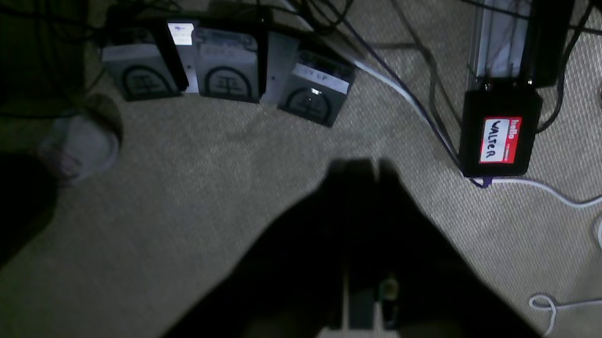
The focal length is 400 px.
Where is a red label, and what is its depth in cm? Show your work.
Pixel: (498, 133)
Opposite edges: (483, 137), (517, 143)
Size in pixels = √((517 - 483)² + (143 - 137)²) = 35 px
True size ≈ 5.4 cm
Distance = focal length × true size / size in pixels = 400 × 5.4 / 35 = 61.7 cm
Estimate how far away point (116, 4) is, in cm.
54.1
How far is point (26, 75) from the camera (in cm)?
60.7
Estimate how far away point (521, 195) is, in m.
0.73
